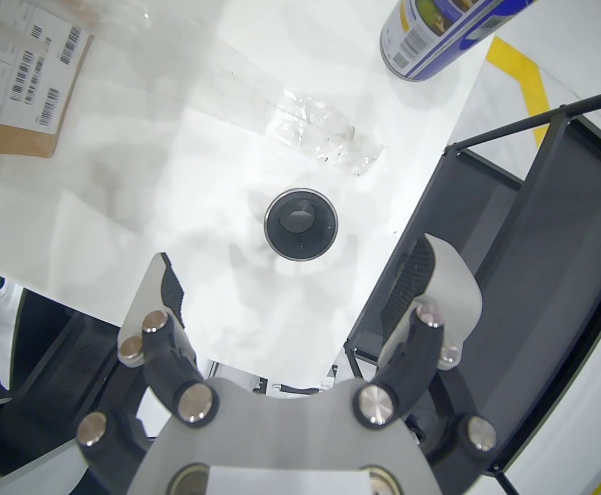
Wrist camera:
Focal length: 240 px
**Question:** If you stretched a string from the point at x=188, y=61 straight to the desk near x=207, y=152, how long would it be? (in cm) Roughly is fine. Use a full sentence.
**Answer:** The distance of the point at x=188, y=61 from the desk near x=207, y=152 is about 8 centimetres.

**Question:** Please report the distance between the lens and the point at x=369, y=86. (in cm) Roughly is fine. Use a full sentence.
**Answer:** From where the picture was taken, the point at x=369, y=86 is about 20 centimetres away.

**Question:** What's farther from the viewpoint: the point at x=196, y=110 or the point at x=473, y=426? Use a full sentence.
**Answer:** Of the point at x=196, y=110 and the point at x=473, y=426, the one sitting further away is the point at x=196, y=110.

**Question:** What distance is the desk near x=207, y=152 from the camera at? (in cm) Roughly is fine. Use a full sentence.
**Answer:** From where the picture was taken, the desk near x=207, y=152 is about 21 centimetres away.

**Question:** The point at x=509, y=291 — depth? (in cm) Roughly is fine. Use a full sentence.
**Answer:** The camera sees the point at x=509, y=291 at a depth of 48 centimetres.

